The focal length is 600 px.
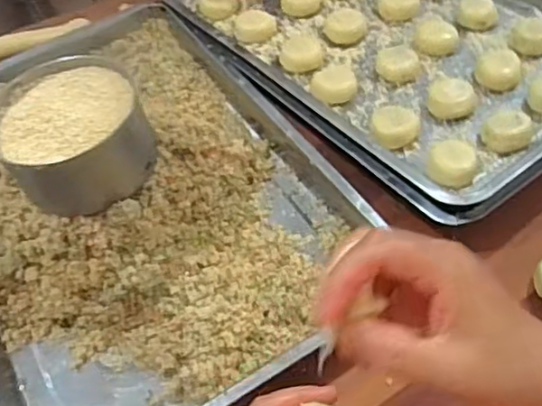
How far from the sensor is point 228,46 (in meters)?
0.776

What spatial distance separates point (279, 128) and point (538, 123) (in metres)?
0.299

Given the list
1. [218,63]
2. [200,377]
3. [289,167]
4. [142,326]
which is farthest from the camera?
[218,63]

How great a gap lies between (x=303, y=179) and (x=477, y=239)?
0.672 ft

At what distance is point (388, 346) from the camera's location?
28.3 cm

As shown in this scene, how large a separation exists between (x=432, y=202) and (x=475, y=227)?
3.30 inches

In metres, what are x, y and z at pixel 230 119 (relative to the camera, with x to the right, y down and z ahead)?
(-0.050, -0.106, 0.773)

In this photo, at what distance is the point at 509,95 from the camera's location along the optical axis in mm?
722

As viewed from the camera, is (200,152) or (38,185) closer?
(38,185)

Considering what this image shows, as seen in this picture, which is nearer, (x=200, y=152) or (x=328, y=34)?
(x=200, y=152)

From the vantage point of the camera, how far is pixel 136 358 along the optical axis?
1.897 ft

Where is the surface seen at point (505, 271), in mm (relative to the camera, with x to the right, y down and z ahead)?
(237, 69, 597)

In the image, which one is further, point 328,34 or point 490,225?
point 328,34

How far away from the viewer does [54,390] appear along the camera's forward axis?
1.887 feet

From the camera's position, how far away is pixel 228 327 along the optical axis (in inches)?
21.84

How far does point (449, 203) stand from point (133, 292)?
31.2 cm

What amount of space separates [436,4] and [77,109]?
54.2 centimetres

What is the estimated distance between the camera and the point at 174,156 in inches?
24.51

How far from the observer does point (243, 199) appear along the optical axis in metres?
0.681

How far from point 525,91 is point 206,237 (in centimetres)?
41.9

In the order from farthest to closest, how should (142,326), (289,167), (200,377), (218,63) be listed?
(218,63)
(289,167)
(142,326)
(200,377)

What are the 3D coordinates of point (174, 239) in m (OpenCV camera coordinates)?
(-0.098, 0.038, 0.627)

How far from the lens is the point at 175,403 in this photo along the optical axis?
0.542 metres
